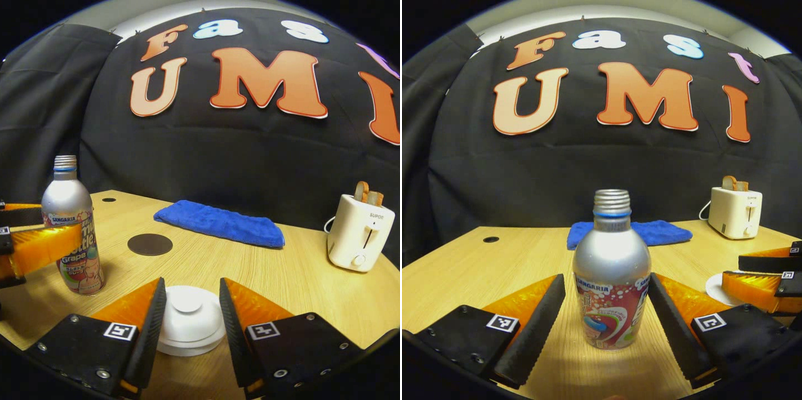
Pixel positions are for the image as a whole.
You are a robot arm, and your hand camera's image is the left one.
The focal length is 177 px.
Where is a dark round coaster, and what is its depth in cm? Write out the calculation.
Location: (149, 245)
Opposite edges: (127, 244), (172, 244)
Apparent span = 172 − 127 = 45 px
True span ≈ 9.4 cm
Distance = focal length × true span ÷ apparent span = 177 × 9.4 ÷ 45 = 37.0 cm
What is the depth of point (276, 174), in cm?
45.0
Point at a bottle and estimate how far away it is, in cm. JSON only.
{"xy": [68, 197], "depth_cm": 14.9}
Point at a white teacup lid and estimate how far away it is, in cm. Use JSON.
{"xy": [189, 319], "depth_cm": 11.1}
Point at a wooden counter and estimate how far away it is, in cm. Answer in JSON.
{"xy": [256, 278], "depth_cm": 25.6}
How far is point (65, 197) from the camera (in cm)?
14.7
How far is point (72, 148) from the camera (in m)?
0.722
